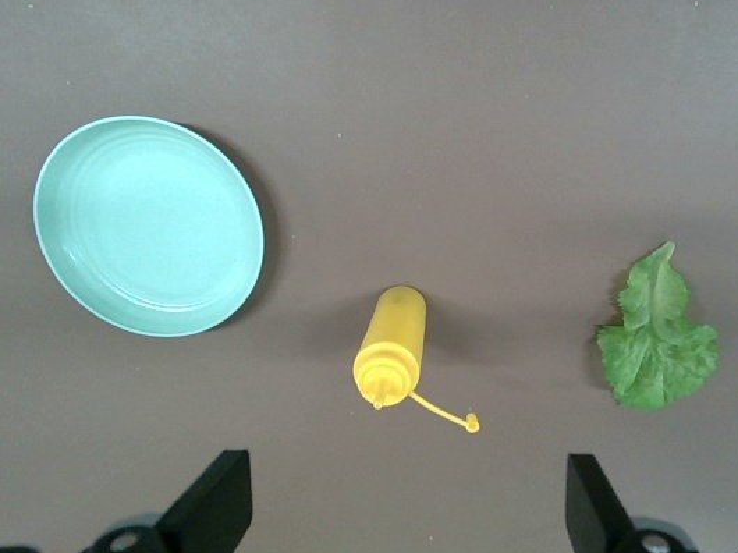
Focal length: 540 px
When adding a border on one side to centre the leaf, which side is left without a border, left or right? Left
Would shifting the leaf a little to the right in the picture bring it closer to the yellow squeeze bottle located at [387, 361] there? No
